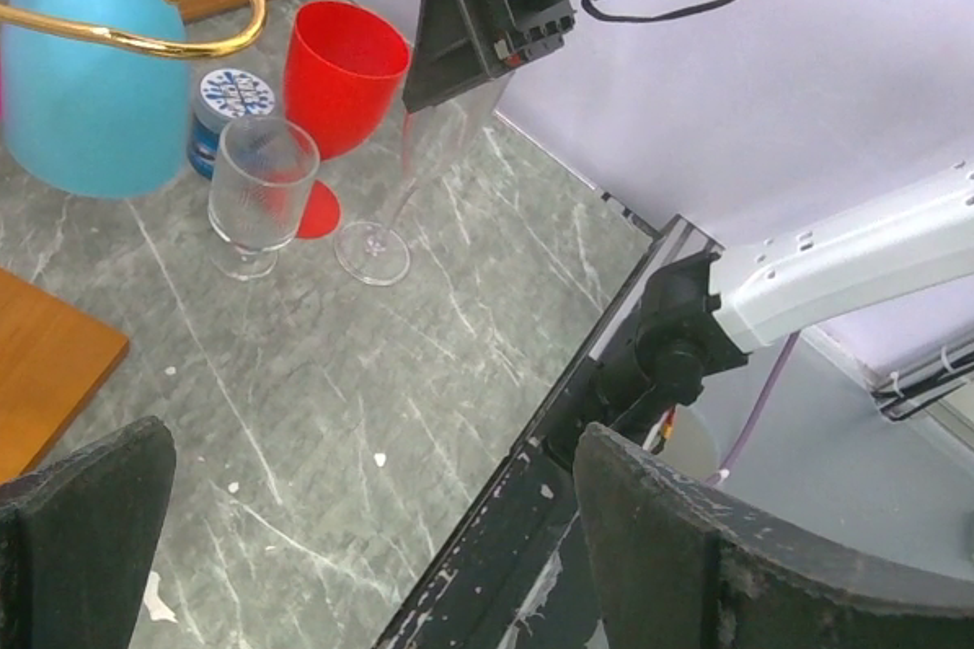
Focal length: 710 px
Lining my fingers up with the blue bottle takes a sideways move of 12.3 centimetres left.
The approach depth from the fingertips to the blue bottle is about 18.4 centimetres.
